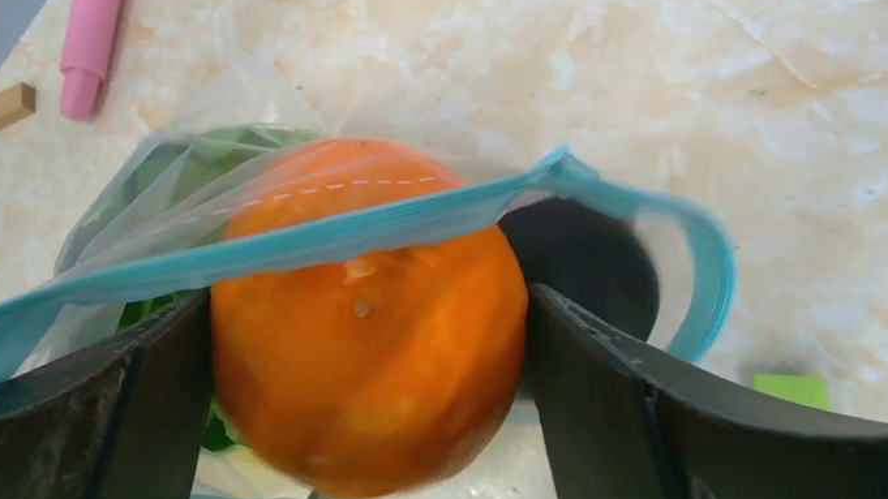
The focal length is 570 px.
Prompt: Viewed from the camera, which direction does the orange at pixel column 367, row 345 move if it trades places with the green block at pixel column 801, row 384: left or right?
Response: Right

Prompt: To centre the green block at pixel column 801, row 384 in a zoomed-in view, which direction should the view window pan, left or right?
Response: Right

